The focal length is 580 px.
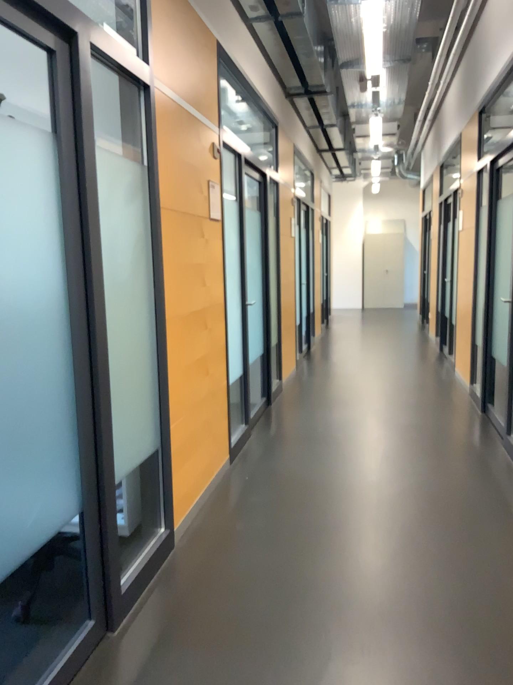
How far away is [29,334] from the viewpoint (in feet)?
5.44

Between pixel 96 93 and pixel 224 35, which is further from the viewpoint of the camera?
pixel 224 35

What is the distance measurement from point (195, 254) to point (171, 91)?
0.79m

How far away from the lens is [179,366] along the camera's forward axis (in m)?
2.82

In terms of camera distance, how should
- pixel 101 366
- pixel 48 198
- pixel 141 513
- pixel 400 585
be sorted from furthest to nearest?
1. pixel 141 513
2. pixel 400 585
3. pixel 101 366
4. pixel 48 198

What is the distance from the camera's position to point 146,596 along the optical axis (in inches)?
91.4

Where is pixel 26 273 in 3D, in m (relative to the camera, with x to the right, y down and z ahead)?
(-0.66, -0.19, 1.65)

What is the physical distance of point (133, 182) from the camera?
2455 millimetres

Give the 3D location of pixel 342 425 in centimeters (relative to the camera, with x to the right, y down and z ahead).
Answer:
(67, 67, 457)

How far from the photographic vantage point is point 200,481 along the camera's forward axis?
3230mm

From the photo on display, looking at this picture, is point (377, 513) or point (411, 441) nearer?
point (377, 513)

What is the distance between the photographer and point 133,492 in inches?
110

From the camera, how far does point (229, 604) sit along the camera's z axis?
2.25 metres

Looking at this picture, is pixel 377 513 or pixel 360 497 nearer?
pixel 377 513

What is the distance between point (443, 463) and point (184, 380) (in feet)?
6.11

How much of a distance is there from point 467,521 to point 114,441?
1.80m

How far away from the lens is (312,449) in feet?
13.2

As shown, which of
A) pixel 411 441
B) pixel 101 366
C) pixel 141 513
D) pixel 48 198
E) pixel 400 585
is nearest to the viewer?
pixel 48 198

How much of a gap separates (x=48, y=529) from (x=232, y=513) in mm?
1417

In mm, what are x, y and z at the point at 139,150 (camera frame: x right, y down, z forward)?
(-506, -813, 2455)

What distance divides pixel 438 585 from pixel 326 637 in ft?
1.89

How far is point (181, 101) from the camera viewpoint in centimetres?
282

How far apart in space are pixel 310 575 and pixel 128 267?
4.96 ft
